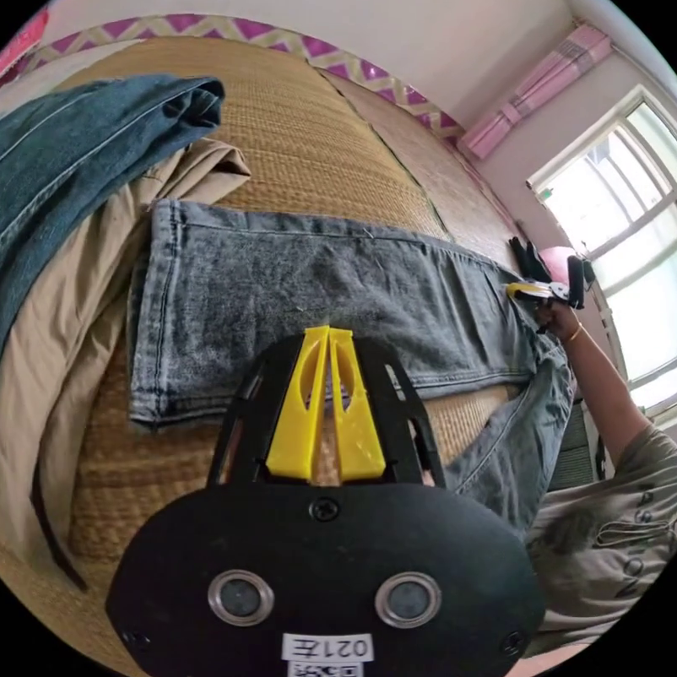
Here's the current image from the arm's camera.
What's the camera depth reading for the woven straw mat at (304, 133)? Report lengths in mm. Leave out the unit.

420

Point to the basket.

No basket in this image

